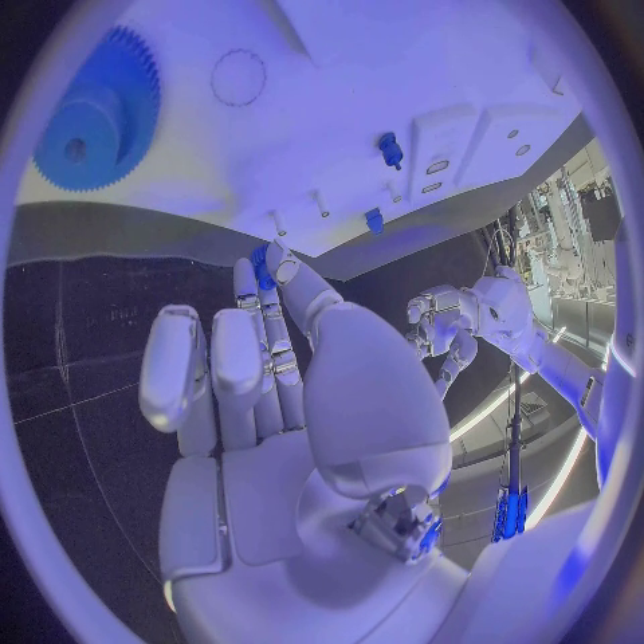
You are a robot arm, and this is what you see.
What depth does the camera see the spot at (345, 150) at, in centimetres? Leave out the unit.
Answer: 10.7
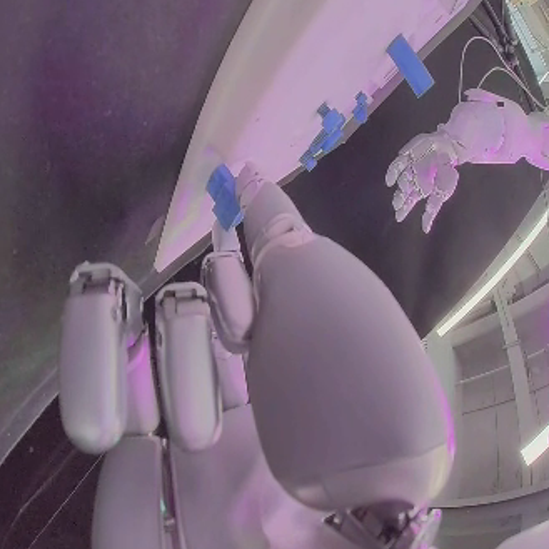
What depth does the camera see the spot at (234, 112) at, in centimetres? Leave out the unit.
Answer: 7.5
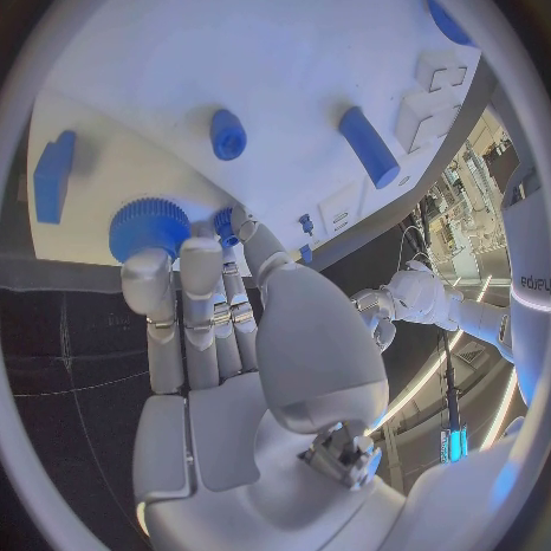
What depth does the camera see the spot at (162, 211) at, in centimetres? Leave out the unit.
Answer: 7.8
